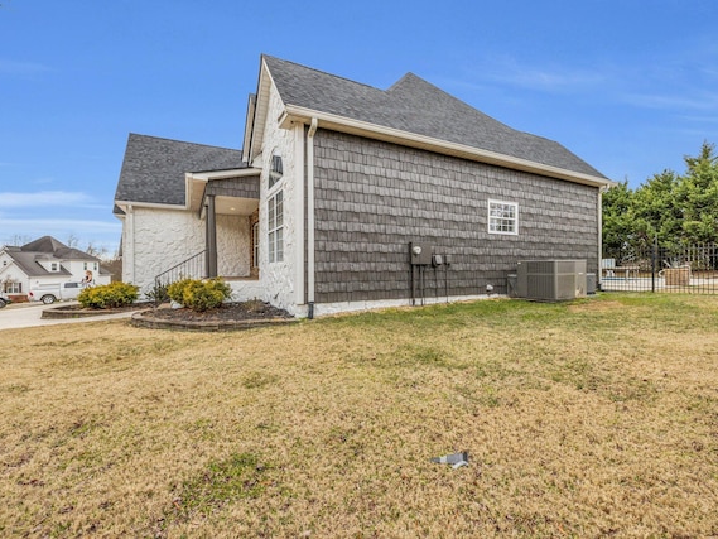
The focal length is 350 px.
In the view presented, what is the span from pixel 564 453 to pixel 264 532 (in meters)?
1.82

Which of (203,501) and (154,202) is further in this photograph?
(154,202)

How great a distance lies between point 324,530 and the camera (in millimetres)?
1652

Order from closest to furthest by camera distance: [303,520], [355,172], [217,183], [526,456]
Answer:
[303,520] → [526,456] → [355,172] → [217,183]

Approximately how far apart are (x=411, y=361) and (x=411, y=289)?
4.07m

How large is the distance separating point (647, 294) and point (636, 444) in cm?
951

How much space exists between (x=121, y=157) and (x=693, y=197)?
99.4ft

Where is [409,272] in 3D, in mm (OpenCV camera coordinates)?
(1177, 54, 8047)

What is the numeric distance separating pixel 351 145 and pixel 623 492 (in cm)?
694

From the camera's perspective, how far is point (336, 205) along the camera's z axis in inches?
286

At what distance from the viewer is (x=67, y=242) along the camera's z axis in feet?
156

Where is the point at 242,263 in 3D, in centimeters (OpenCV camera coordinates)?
(-420, -24, 1305)

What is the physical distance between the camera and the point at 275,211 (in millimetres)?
8665

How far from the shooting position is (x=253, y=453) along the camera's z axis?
2.34 metres

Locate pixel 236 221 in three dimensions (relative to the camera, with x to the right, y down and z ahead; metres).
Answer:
(-4.43, -1.76, 13.07)

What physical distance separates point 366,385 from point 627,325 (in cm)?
483

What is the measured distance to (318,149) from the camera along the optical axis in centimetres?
711

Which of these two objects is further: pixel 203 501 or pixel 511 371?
pixel 511 371

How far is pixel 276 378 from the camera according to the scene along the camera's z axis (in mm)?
3762

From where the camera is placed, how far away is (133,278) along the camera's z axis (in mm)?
12180

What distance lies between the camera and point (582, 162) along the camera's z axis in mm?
11759

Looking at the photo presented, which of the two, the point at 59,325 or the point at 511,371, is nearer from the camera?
the point at 511,371

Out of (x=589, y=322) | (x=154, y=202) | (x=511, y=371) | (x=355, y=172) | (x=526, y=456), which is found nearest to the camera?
(x=526, y=456)
